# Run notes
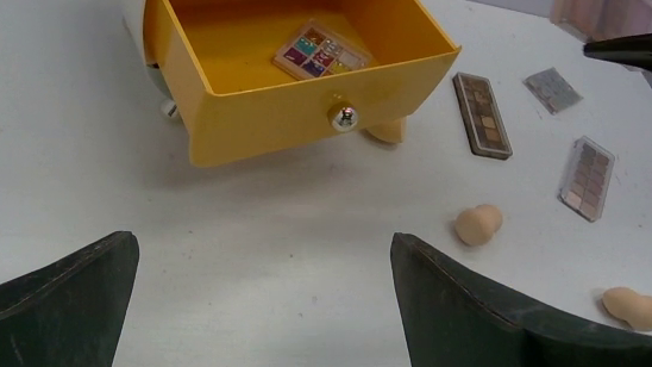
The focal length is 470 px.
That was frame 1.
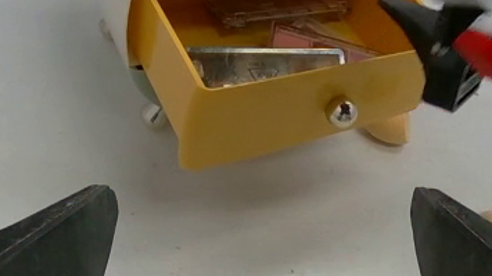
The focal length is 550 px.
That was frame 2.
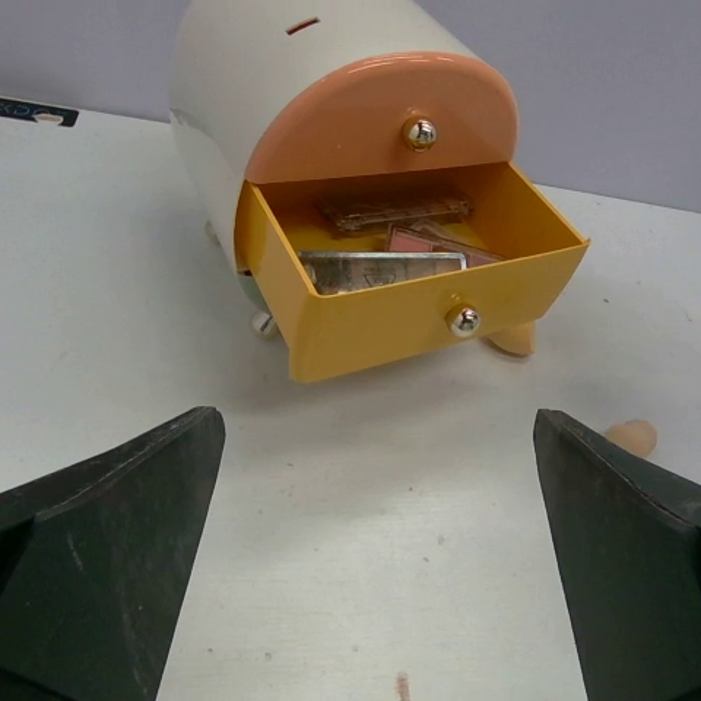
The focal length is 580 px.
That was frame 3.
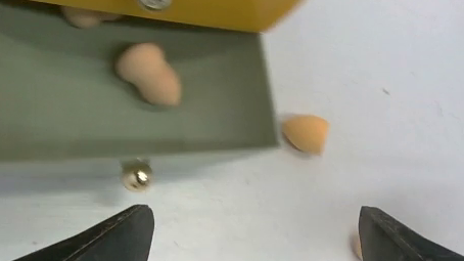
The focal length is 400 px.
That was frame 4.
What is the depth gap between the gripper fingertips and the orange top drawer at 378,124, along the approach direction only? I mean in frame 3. Roughly 10.2 in ahead of the tips.
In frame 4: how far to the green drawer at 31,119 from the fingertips The green drawer at 31,119 is 8.9 in away.
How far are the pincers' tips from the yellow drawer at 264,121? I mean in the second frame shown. Looks like 8.4 in.
